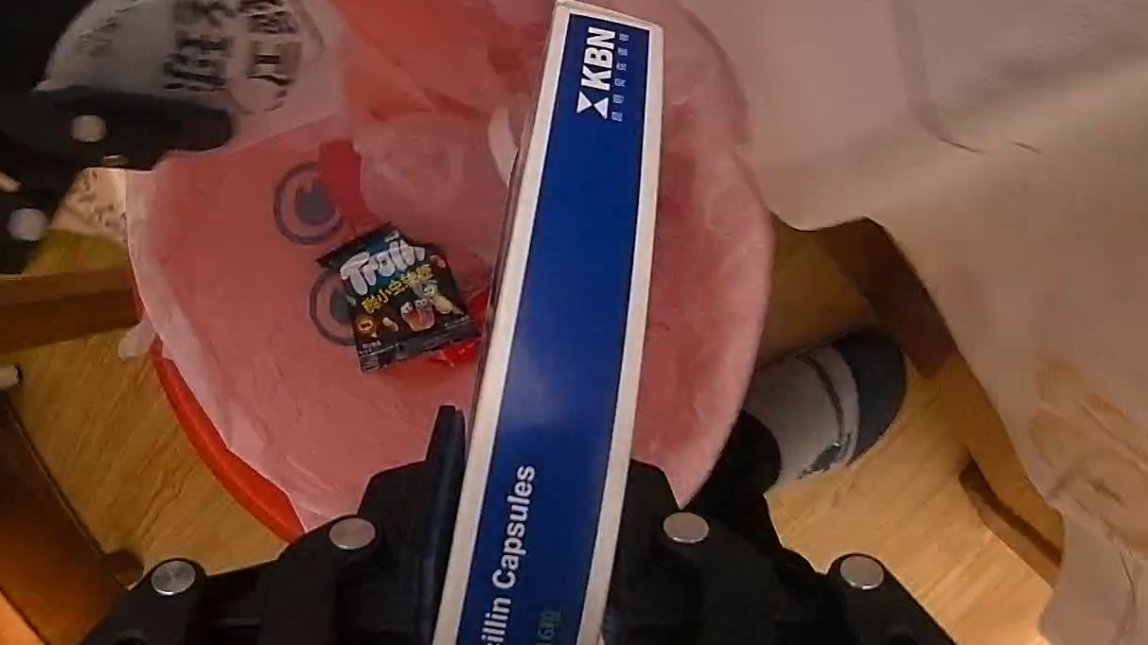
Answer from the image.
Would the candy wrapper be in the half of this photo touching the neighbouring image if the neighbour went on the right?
no
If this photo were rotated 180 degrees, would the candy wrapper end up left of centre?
no
